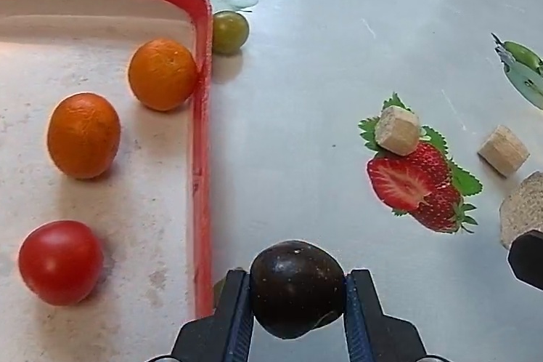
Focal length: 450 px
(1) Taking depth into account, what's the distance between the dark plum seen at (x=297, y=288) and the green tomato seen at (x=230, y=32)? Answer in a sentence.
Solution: From the dark plum to the green tomato it is 7.2 inches.
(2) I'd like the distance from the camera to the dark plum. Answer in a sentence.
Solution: The dark plum is at a depth of 4.4 inches.
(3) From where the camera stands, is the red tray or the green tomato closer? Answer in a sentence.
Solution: Of the red tray and the green tomato, nearest the camera position is the red tray.
